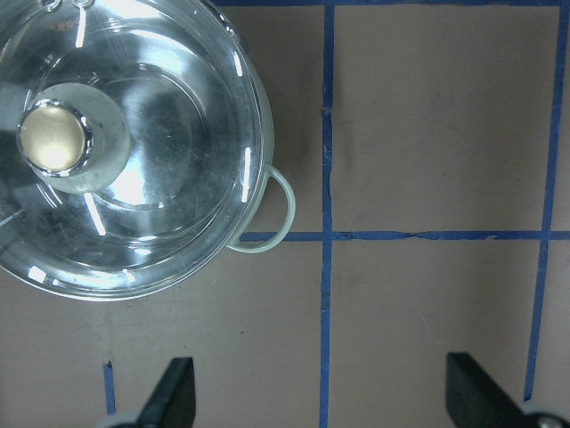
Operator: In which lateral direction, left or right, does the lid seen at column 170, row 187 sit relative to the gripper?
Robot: left
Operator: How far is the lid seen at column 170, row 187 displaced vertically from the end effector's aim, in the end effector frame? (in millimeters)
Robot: 62 millimeters up
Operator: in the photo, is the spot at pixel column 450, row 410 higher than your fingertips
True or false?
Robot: false
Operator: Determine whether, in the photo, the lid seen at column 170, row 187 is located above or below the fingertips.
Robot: above
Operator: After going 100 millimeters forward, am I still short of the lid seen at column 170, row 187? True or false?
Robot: true
